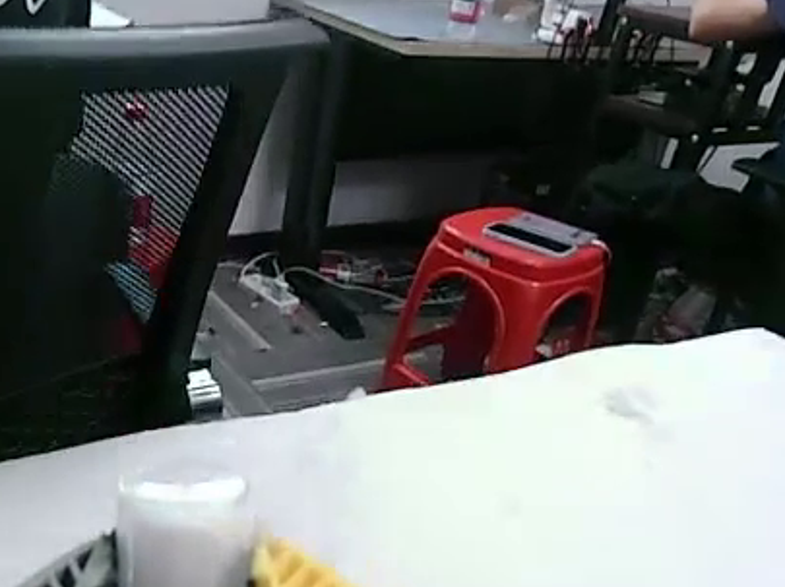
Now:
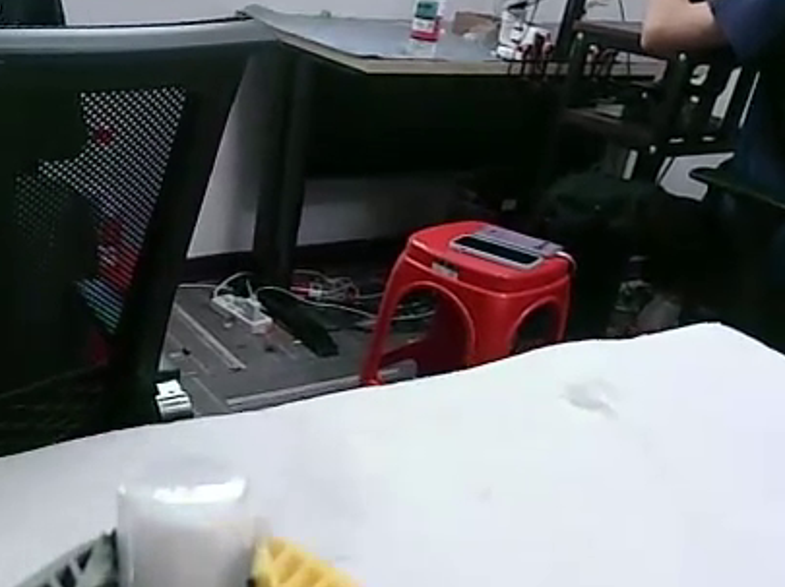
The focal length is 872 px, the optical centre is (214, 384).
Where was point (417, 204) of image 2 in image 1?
[450, 186]
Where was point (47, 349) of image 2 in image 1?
[81, 340]
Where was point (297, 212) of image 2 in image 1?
[328, 192]
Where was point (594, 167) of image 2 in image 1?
[631, 153]
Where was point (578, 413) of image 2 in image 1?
[615, 424]
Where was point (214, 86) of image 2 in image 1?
[256, 90]
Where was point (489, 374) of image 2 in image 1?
[518, 380]
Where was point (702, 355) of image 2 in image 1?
[743, 366]
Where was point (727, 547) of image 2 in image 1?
[763, 568]
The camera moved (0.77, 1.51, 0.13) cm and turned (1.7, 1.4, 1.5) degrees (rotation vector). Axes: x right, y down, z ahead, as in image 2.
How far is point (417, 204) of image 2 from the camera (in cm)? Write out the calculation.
In image 1: (450, 186)
Lens distortion: small
Corrected for the turn = (450, 186) rotated by (-1.7, -1.4, -1.5) degrees = (421, 208)
Parallax in x = 421 - 417 = 4 px, too small to triangulate
Depth: about 265.8 cm
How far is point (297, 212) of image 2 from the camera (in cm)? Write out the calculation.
In image 1: (328, 192)
Lens distortion: small
Corrected for the turn = (328, 192) rotated by (-1.7, -1.4, -1.5) degrees = (301, 217)
Parallax in y = 217 - 212 = 5 px, too small to triangulate
Depth: about 237.8 cm
